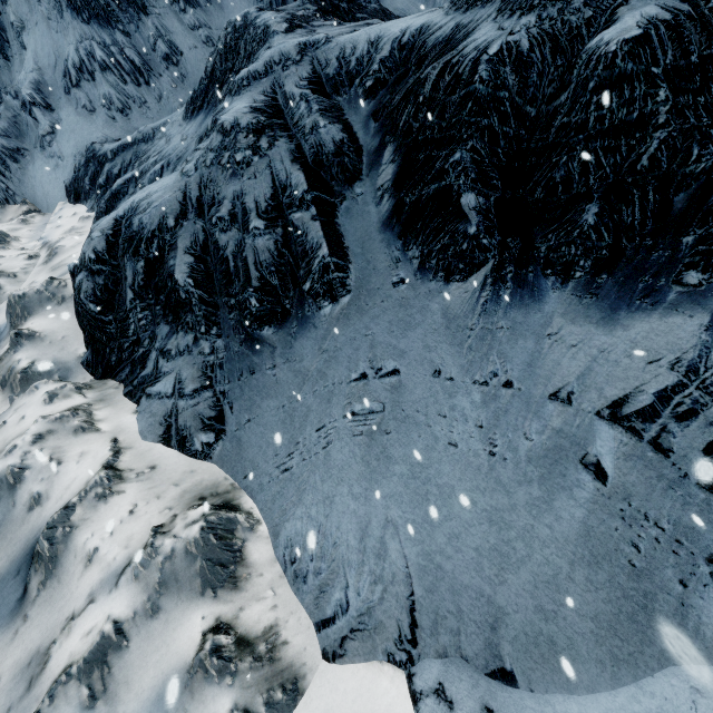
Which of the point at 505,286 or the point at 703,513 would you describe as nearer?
the point at 703,513

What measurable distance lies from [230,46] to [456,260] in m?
9.88

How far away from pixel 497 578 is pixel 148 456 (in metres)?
3.78

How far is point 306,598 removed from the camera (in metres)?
3.10

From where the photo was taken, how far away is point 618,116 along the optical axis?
3.31m

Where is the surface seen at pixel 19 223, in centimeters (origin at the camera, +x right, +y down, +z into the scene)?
(-1196, -472, 1265)

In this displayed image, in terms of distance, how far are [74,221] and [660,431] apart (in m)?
15.0

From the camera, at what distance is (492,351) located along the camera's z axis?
11.7 feet

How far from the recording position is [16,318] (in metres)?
6.68

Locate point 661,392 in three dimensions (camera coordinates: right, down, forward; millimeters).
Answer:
(2390, 284, 2797)

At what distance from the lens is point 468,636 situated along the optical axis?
2.68 meters

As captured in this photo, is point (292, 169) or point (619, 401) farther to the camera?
point (292, 169)

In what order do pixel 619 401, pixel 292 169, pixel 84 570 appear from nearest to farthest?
pixel 619 401
pixel 84 570
pixel 292 169

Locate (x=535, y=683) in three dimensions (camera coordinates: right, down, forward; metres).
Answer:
(1.25, 2.28, 2.49)

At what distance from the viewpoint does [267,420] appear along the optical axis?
4121 mm

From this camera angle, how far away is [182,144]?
9625mm

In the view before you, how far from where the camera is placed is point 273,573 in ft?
10.6

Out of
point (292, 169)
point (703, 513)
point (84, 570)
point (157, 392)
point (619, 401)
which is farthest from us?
point (292, 169)

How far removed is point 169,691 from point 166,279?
15.5ft

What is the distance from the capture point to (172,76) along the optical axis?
14.2 m

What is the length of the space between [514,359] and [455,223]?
174 cm

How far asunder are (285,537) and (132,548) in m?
1.35

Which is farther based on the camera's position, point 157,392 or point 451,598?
point 157,392
